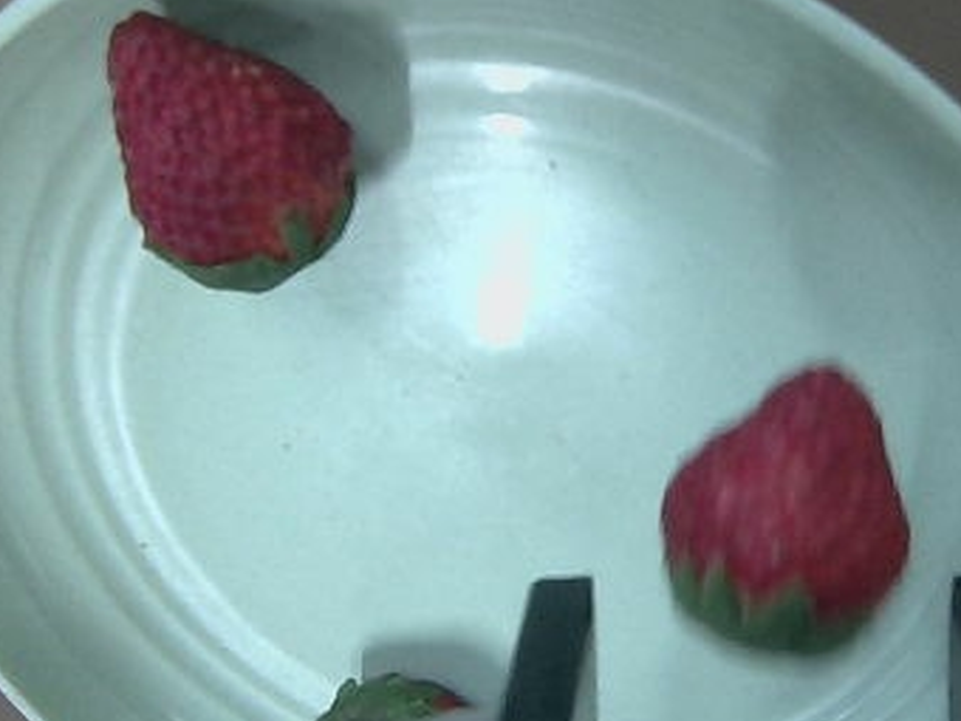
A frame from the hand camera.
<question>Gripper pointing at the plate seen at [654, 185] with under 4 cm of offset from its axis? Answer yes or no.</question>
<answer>No.</answer>
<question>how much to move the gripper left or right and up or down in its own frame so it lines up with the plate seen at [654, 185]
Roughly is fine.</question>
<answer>2 cm to the left / 5 cm up.</answer>
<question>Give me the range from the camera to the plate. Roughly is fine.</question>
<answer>19 cm.</answer>
